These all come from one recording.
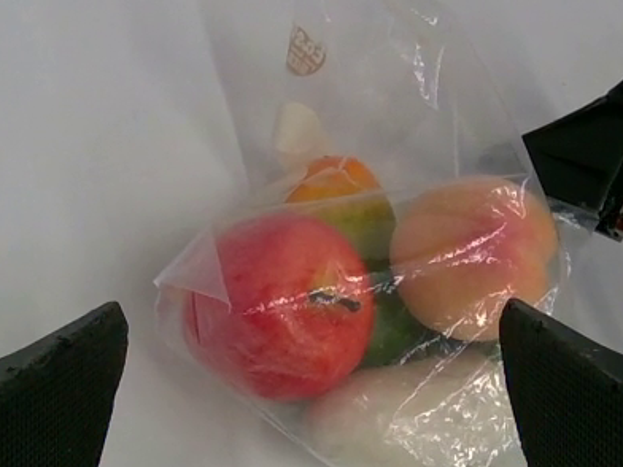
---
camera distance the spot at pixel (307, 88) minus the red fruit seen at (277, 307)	4 inches
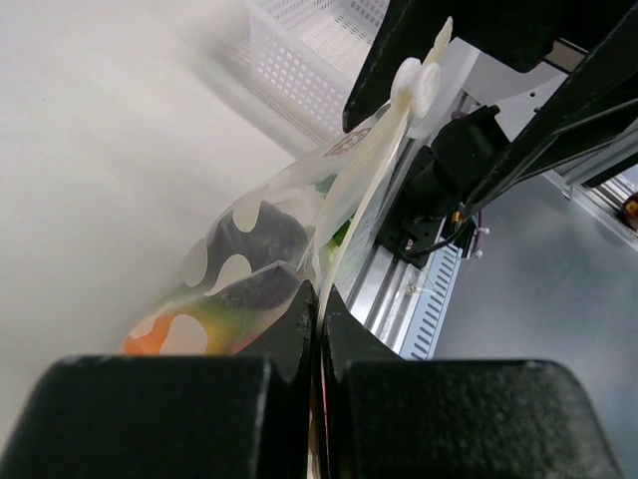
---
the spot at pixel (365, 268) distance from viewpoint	18 inches
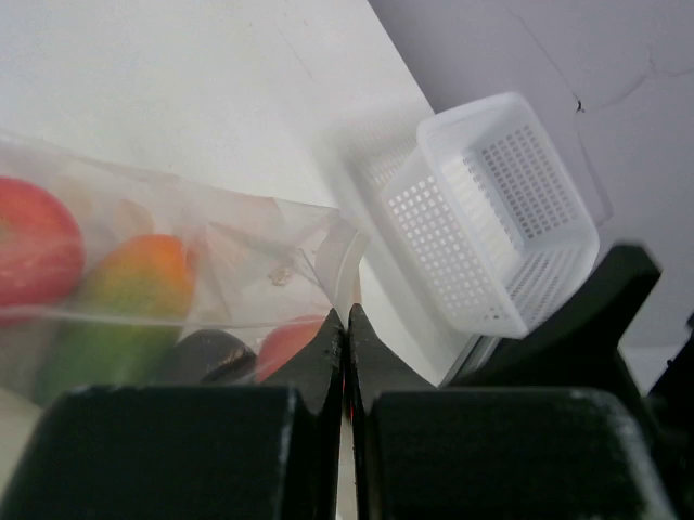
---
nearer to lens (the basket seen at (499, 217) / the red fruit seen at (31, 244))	The red fruit
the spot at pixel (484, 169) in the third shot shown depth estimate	27 inches
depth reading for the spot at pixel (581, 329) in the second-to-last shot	22 inches
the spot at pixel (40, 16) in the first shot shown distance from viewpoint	14 inches
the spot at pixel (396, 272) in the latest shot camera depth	19 inches
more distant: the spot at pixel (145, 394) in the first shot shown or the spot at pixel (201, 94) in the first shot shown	The spot at pixel (201, 94) in the first shot shown
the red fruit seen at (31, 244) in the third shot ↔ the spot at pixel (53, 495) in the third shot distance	11 inches
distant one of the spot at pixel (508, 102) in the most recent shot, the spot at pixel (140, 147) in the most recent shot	The spot at pixel (508, 102) in the most recent shot
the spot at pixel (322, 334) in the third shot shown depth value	5 inches
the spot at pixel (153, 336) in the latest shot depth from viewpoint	11 inches
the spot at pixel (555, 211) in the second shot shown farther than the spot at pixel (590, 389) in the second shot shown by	6 inches
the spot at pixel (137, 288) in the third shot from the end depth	12 inches
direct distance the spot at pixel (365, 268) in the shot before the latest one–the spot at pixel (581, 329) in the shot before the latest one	14 inches
